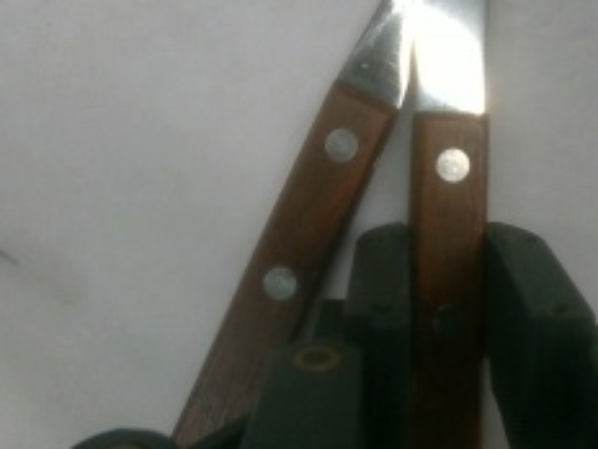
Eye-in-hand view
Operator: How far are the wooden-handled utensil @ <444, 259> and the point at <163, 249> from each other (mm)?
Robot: About 59 mm.
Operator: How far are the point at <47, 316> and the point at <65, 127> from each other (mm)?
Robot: About 37 mm.
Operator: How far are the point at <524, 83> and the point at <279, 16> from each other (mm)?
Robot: About 49 mm.
